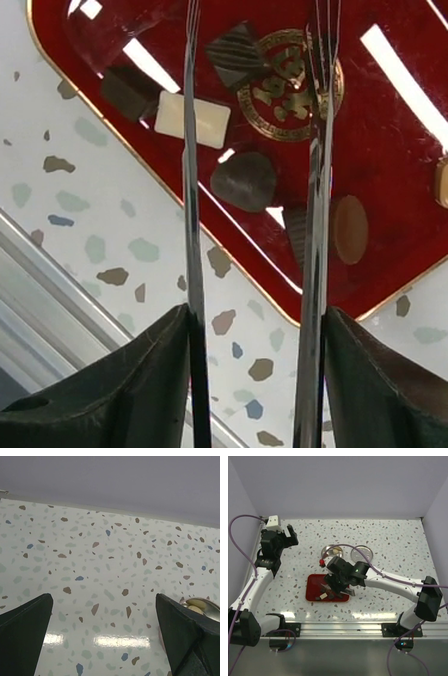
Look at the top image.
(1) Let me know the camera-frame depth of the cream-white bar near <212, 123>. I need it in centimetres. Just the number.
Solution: 24
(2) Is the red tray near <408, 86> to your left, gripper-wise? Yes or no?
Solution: No.
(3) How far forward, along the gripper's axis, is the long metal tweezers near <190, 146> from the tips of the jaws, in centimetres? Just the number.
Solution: 12
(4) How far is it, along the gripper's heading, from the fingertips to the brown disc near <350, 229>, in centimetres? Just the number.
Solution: 9
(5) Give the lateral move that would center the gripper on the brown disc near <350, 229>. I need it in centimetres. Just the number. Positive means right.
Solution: 5
